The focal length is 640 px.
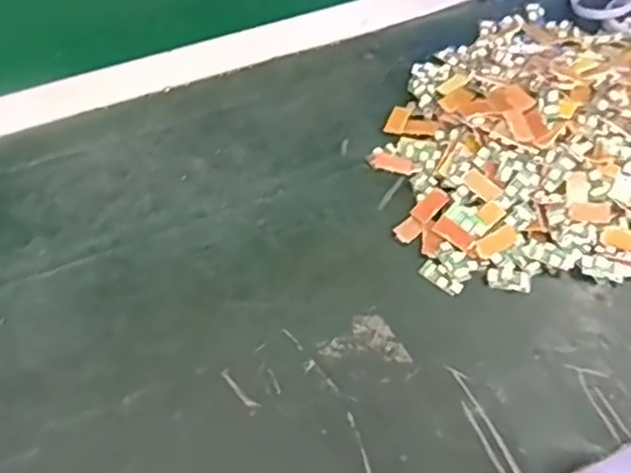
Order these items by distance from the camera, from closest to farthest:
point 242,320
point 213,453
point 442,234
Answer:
point 213,453 < point 242,320 < point 442,234

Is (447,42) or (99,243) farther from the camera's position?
(447,42)

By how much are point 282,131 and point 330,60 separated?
10.0cm

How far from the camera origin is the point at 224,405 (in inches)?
16.56

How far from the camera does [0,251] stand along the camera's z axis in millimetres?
452

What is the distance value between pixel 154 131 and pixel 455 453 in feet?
1.100

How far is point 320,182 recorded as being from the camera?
1.716 ft

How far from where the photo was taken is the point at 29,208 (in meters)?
0.476

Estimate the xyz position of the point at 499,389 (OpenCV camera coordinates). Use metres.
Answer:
(0.123, 0.103, 0.450)

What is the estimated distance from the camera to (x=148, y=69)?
0.562 meters

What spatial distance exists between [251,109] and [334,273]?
169 mm

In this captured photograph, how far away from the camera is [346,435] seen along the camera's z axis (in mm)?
421

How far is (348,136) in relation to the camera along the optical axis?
1.797 feet

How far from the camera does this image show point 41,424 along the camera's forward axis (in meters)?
0.402

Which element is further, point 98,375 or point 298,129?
point 298,129

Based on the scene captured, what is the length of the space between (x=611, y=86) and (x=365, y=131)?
0.670 ft

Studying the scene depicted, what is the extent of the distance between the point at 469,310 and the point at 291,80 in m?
0.255

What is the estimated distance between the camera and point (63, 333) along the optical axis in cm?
43.4

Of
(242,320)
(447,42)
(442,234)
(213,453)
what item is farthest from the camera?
(447,42)

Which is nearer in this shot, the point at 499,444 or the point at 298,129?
the point at 499,444

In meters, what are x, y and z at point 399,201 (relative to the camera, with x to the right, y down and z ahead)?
(0.066, -0.028, 0.519)

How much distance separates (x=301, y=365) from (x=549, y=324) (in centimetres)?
18.2

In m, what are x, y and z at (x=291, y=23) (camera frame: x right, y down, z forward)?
(-0.024, -0.203, 0.606)
